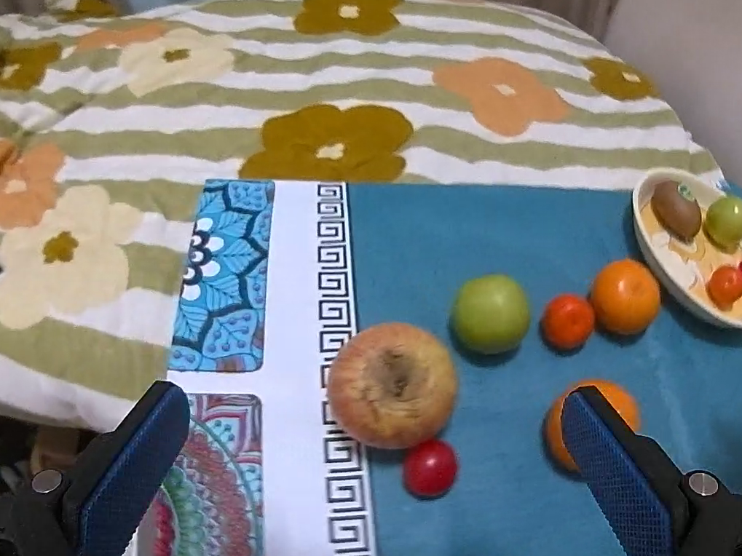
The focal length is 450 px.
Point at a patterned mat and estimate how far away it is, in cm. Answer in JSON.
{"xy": [204, 527], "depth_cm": 21.2}
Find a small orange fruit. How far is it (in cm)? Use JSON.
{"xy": [568, 318], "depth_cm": 28.7}
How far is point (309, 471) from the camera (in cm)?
24.2
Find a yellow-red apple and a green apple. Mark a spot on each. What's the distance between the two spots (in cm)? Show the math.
Yellow-red apple: at (392, 384), depth ≈ 22.2 cm
Green apple: at (488, 314), depth ≈ 27.0 cm
Difference in the image plane ≈ 6.8 cm
Depth difference = 27.0 − 22.2 = 4.8 cm
Straight-line distance = √(difference in the image plane² + depth difference²) = √(6.8² + 4.8²) = 8.3 cm
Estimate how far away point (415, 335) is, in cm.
24.0
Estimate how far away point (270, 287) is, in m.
0.319
